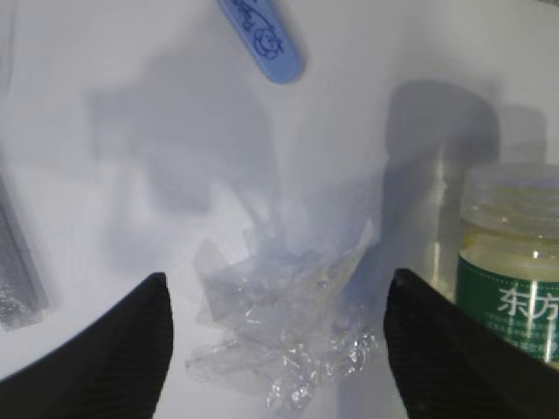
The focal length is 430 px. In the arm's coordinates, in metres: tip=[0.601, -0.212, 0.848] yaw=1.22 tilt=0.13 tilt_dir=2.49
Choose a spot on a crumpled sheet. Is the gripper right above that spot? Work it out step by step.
Crumpled sheet: at (279, 345)
Where the gripper would land: (269, 215)
Error right in the image ≈ 0.004 m
Error up in the image ≈ -0.058 m
Image right, in the arm's axes = (cos(yaw), sin(yaw)) = (cos(1.22), sin(1.22)) = (0.344, 0.939)
Image up, in the arm's axes = (-sin(yaw), cos(yaw)) = (-0.939, 0.344)
Move = error right · image right + error up · image up = 0.004 · (0.344, 0.939) + (-0.058) · (-0.939, 0.344) = (0.056, -0.016) m
Target = tip + move = (0.601, -0.212) + (0.056, -0.016) = (0.657, -0.228) m
Distance to move = √(0.056² + (-0.016)²) = 0.058 m
Lined up (within 0.02 m)? 0.058 ≥ 0.02, so no
